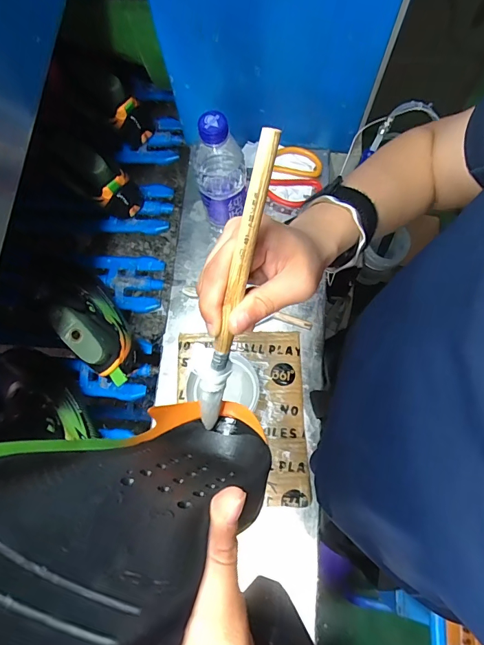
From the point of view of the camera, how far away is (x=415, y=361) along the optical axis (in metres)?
0.230

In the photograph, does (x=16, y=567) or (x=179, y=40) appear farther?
(x=179, y=40)

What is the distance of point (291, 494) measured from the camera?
20.05 inches

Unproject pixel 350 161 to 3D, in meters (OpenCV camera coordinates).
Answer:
(0.200, -0.299, 0.716)

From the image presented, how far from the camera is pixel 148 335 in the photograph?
724mm

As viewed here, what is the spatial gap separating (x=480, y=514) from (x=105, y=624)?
0.551 feet

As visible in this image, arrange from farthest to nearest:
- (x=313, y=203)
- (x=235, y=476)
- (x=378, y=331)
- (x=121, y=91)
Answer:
(x=121, y=91)
(x=313, y=203)
(x=378, y=331)
(x=235, y=476)

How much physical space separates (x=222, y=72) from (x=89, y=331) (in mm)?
411

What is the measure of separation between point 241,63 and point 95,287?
0.393 m

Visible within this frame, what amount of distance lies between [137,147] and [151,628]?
2.572 ft

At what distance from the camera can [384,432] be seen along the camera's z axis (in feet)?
0.820

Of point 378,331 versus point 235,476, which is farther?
point 378,331

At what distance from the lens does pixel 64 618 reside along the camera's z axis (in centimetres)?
9.7

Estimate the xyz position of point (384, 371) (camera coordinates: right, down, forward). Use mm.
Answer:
(95, 33, 260)

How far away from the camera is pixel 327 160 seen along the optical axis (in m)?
0.674

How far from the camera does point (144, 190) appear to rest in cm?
70.5

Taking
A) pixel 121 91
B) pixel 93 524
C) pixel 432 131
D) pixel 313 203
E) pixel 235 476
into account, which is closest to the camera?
pixel 93 524

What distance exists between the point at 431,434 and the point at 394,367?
4.9 cm

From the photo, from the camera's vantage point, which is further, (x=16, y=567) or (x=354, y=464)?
(x=354, y=464)

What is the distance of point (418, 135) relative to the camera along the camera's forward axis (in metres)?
0.355

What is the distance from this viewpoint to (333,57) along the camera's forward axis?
0.532 metres

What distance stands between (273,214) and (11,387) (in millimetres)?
484

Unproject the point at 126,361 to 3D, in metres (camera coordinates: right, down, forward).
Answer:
(-0.165, 0.056, 0.553)
